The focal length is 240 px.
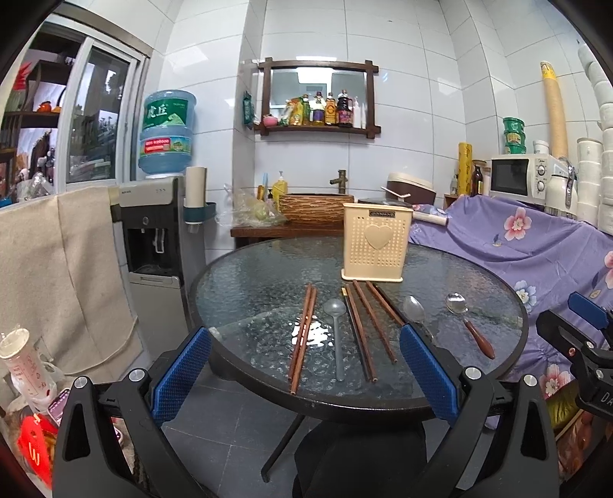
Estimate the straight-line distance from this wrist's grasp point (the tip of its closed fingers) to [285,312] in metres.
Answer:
0.240

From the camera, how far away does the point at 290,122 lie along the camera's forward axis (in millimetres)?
1215

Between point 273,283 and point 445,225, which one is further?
point 445,225

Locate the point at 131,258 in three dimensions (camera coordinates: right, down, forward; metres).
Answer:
(-0.792, 0.005, 0.854)

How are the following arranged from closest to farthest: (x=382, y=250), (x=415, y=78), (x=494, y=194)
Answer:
(x=382, y=250) → (x=494, y=194) → (x=415, y=78)

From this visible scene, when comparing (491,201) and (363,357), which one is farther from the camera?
(491,201)

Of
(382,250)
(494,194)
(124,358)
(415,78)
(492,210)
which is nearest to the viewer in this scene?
(382,250)

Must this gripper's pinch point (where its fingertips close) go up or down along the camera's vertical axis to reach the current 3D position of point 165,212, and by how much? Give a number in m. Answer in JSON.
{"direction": "up", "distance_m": 0.213}

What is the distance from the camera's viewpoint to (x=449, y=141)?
1.264 metres

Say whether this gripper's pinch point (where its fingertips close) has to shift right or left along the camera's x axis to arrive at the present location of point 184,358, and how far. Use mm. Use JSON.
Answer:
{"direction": "left", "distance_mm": 50}

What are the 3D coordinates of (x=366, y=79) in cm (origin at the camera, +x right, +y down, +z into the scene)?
(38.4, -113.6, 115.2)

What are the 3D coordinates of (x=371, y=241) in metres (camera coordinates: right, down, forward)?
(0.129, -0.032, 0.455)

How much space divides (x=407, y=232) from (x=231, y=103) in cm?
100.4

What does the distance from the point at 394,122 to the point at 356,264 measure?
1.271 metres

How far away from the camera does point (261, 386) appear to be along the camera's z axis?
217mm

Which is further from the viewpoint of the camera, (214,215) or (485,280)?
(214,215)

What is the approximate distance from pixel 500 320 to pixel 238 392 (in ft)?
3.523

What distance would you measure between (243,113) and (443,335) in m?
1.243

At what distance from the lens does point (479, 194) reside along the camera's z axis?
1045 mm

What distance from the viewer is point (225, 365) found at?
0.248 meters

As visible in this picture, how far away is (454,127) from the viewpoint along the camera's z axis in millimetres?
1228

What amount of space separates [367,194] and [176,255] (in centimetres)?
114.3

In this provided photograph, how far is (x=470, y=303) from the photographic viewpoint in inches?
14.46

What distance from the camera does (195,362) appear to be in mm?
91

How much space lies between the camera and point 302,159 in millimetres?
1361

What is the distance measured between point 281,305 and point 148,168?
2.918ft

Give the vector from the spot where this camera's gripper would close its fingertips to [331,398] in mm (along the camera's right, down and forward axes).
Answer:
(24, 100, 66)
